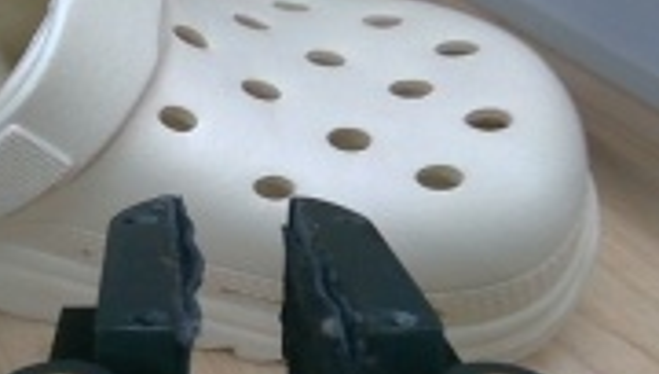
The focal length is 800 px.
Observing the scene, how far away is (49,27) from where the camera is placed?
0.162 m

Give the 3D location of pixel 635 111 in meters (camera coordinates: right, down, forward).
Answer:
(0.094, -0.023, 0.275)

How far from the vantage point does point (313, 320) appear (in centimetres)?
8.7

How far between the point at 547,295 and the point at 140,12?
120mm

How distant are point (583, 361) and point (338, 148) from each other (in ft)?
0.301

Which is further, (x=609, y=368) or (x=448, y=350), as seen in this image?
(x=609, y=368)

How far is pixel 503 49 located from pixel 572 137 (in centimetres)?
2.8

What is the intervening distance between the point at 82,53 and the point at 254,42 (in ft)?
0.163

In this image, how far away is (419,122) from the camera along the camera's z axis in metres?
0.193

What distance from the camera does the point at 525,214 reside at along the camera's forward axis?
0.613ft

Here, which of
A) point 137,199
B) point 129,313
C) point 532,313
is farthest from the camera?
point 532,313

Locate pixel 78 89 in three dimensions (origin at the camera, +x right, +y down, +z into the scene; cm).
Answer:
(-5.4, -2.1, 16.6)

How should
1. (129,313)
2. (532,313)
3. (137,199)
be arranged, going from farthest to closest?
(532,313) → (137,199) → (129,313)

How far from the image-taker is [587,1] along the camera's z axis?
29.0 centimetres

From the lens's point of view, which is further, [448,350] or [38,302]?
[38,302]

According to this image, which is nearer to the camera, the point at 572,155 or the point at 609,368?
the point at 572,155

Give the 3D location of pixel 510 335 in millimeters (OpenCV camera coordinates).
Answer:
(44, 38, 212)

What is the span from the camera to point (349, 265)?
8.9cm

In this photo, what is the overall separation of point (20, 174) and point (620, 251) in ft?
0.556

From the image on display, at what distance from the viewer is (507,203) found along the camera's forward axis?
185 millimetres

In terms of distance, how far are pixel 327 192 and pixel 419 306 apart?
98 millimetres

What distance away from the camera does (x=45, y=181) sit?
0.174 meters

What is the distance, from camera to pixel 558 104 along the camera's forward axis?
205mm
